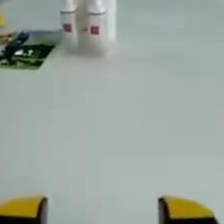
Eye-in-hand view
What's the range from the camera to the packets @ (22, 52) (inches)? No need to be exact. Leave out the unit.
15
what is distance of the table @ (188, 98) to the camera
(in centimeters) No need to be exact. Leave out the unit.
30
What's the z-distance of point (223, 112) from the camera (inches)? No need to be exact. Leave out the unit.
11
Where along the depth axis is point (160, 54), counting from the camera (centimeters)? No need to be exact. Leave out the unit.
38
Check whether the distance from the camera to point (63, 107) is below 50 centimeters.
yep
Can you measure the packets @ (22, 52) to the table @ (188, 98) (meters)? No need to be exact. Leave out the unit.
0.32
